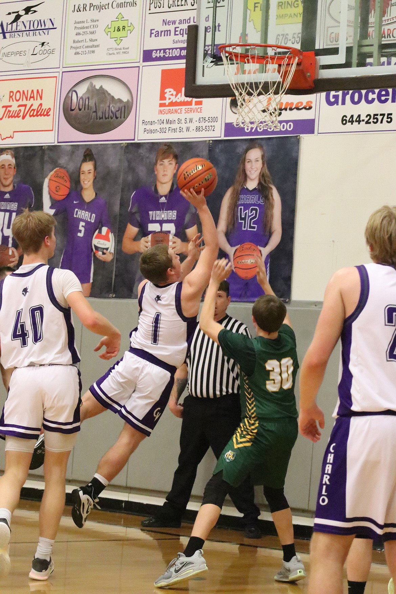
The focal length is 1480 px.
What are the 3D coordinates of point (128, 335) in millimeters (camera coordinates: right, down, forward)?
(-695, 387, 14836)

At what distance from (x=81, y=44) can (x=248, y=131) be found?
108 inches

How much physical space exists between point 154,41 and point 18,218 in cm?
652

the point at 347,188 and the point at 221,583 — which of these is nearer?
the point at 221,583

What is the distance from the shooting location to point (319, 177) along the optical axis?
13.7m

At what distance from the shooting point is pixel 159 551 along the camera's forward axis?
11.1 m

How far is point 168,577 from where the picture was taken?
892cm

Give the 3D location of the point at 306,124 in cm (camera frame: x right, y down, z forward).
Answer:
(102, -162, 1387)

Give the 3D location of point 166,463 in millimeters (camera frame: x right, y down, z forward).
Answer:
(-306, 1608, 14297)

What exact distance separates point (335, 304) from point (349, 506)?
2.68 ft

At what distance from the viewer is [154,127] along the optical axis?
15.3 metres

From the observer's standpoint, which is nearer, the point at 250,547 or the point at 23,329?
the point at 23,329

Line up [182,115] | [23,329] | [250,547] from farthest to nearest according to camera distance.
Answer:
[182,115], [250,547], [23,329]

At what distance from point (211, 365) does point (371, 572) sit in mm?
2573

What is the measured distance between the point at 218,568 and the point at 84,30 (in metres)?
7.62

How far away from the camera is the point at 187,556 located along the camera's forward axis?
8.95 meters

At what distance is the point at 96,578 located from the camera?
30.2 ft

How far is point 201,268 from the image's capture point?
1032 cm

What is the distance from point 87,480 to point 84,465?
0.18 meters

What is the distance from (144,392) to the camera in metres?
11.2

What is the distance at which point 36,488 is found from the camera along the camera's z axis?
50.4ft

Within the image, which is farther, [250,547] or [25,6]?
[25,6]

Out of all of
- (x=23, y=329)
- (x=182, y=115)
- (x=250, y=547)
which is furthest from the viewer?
(x=182, y=115)
